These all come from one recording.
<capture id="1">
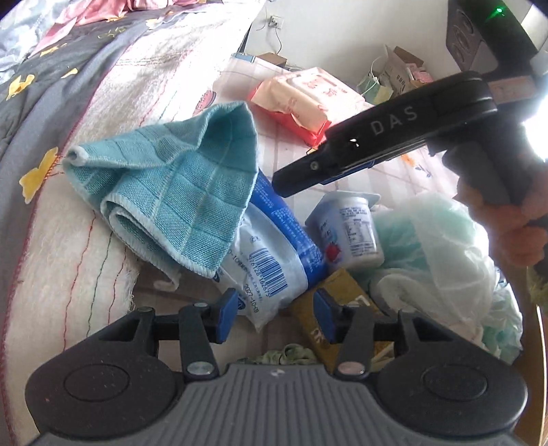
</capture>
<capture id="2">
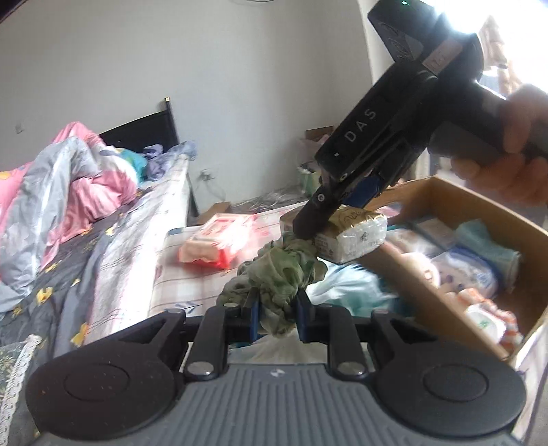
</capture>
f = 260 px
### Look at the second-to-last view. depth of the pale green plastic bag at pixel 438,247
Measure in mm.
172 mm

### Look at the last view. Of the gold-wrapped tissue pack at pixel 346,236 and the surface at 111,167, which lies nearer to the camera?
the gold-wrapped tissue pack at pixel 346,236

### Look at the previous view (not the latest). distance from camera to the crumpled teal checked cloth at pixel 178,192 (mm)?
159 mm

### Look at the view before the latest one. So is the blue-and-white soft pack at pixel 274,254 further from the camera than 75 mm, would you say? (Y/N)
Y

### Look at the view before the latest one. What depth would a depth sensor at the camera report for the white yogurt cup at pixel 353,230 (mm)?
206 mm

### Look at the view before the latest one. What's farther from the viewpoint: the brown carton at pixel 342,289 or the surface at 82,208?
the brown carton at pixel 342,289

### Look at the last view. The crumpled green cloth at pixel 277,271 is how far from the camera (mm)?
131 mm

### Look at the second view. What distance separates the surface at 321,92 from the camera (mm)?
1850 mm

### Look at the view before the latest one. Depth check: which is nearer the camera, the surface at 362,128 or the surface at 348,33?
the surface at 362,128

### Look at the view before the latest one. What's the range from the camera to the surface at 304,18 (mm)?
1208 mm

